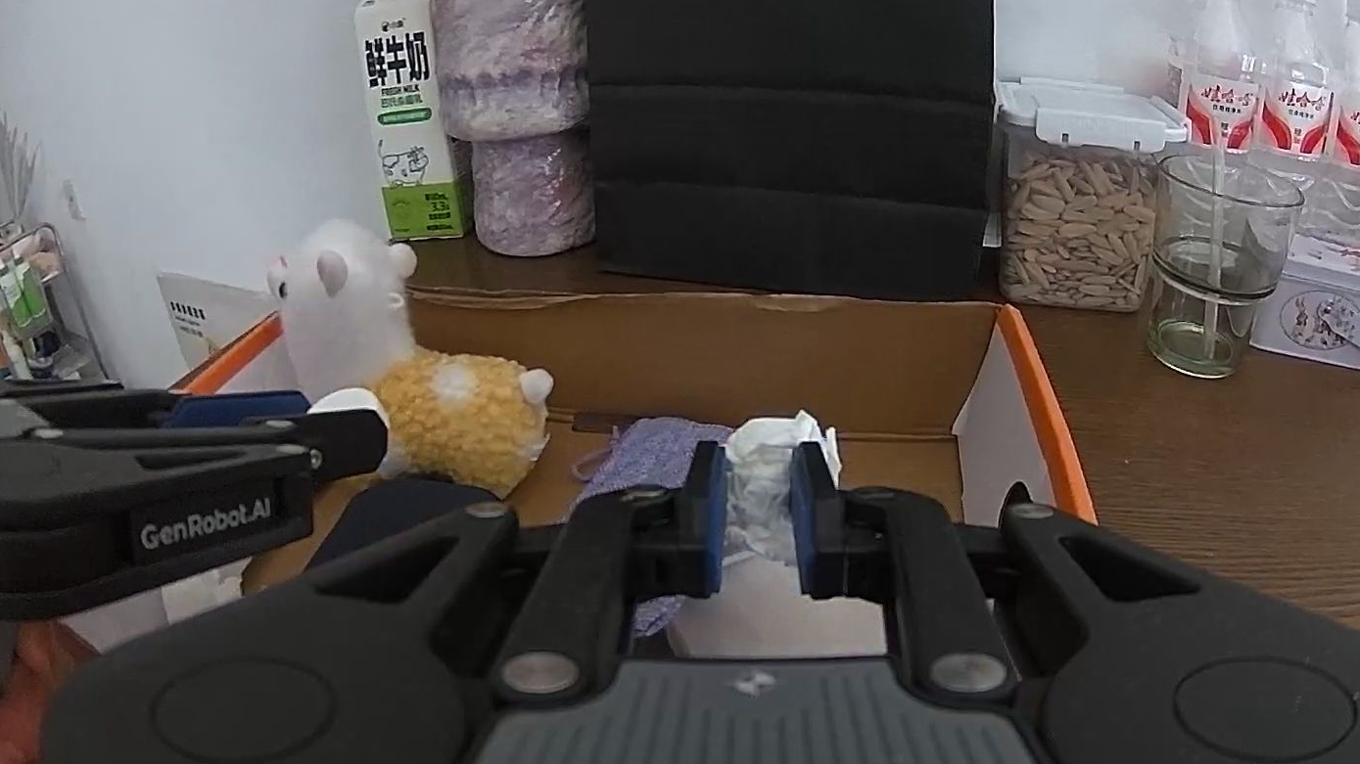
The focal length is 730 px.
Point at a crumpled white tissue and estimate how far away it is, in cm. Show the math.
Pixel: (766, 461)
Opposite edges: (782, 418), (782, 564)
Apparent size = 564 - 418 = 146 px
Actual size ≈ 2.7 cm
Depth = focal length × actual size / apparent size = 730 × 2.7 / 146 = 13.5 cm
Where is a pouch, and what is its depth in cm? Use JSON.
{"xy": [649, 451], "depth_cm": 29.9}
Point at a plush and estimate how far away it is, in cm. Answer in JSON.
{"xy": [445, 412], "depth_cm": 26.5}
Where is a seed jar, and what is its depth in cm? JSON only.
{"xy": [1074, 206], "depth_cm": 39.7}
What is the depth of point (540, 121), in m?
0.470
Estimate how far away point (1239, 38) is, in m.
0.377
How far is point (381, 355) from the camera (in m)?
0.262
